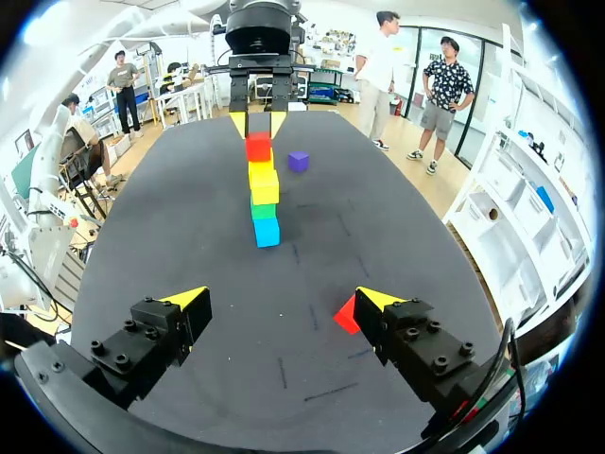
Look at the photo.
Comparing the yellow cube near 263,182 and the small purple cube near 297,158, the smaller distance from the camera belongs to the yellow cube.
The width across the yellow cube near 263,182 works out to 31 mm.
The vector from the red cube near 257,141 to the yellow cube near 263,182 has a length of 56 mm.
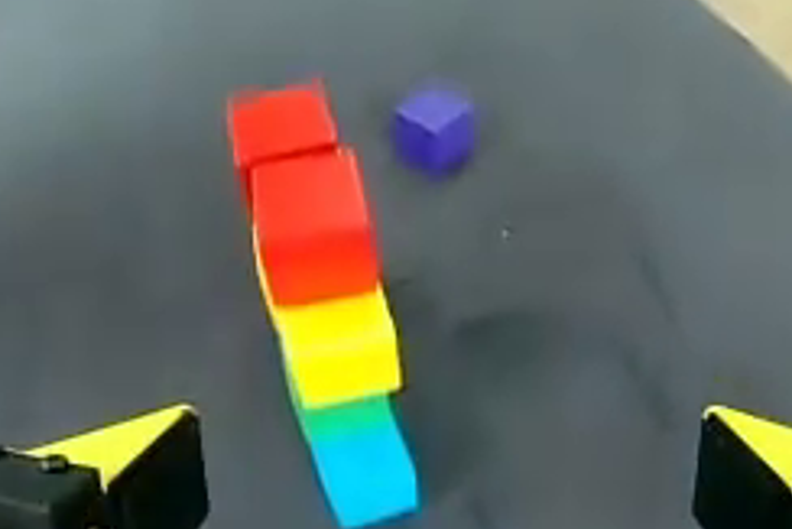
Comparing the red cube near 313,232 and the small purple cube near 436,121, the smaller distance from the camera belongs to the red cube.
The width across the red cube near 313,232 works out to 28 mm.
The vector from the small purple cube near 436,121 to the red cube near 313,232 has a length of 182 mm.
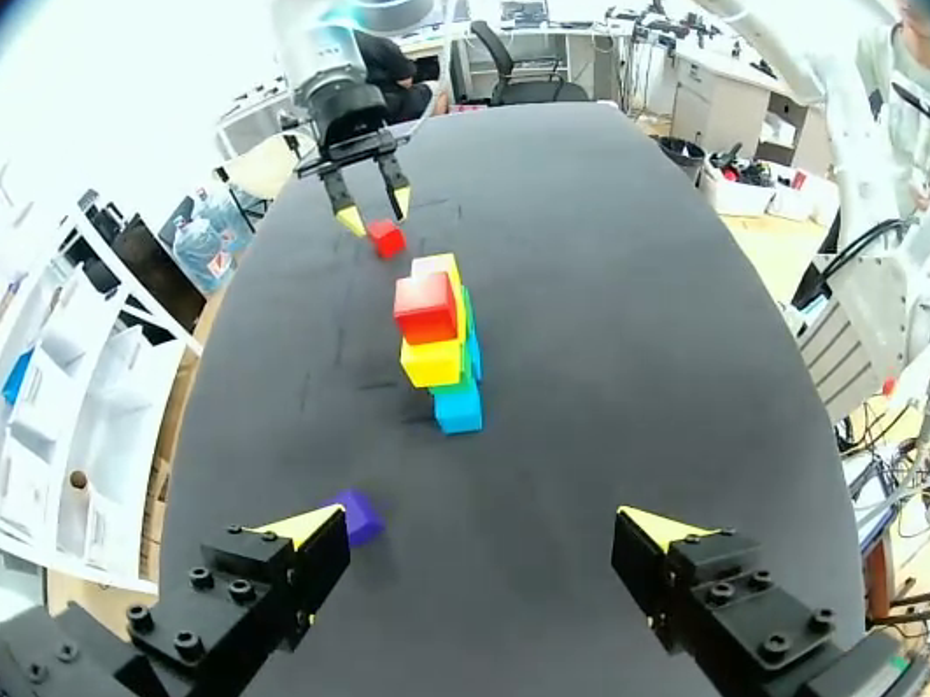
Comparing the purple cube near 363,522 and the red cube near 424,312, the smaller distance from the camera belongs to the red cube.
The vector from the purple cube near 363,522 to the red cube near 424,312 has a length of 146 mm.
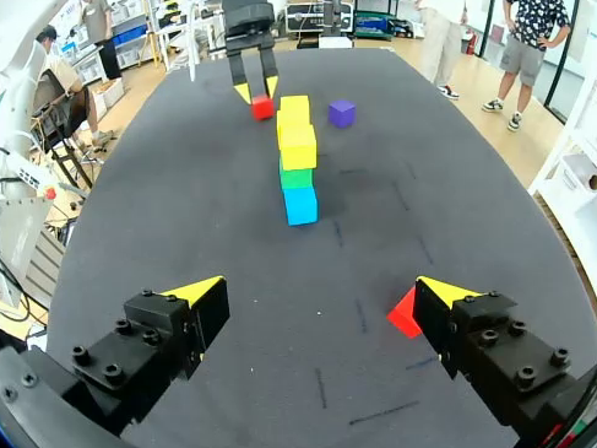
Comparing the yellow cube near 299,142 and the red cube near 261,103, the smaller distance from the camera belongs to the yellow cube.
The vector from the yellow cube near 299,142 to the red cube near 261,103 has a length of 216 mm.
